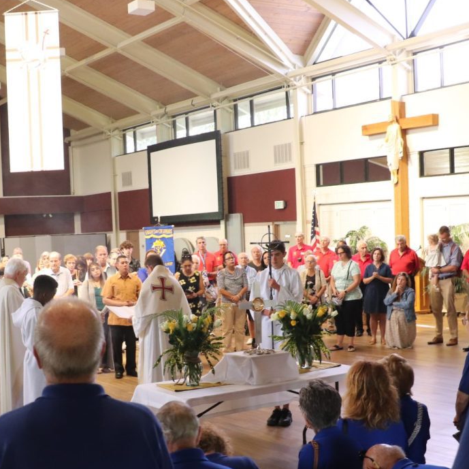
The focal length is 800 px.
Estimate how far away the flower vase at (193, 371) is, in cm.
603.7
